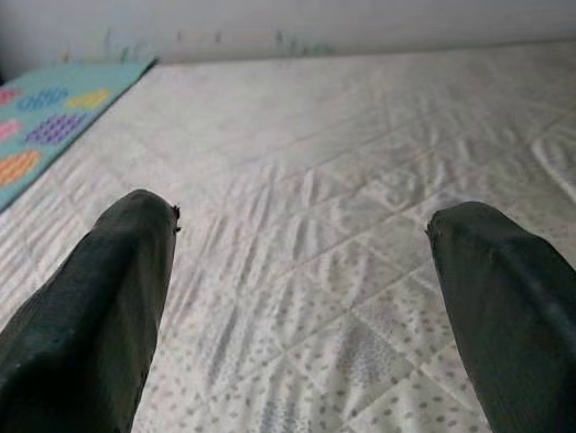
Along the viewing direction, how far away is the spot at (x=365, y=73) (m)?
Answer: Its depth is about 1.135 meters.
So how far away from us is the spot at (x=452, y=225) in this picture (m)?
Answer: I'd estimate 0.096 meters.
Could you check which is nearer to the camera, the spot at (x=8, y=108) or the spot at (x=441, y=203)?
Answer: The closer one is the spot at (x=441, y=203).
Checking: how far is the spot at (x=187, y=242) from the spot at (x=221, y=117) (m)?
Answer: Somewhere around 0.425 meters.
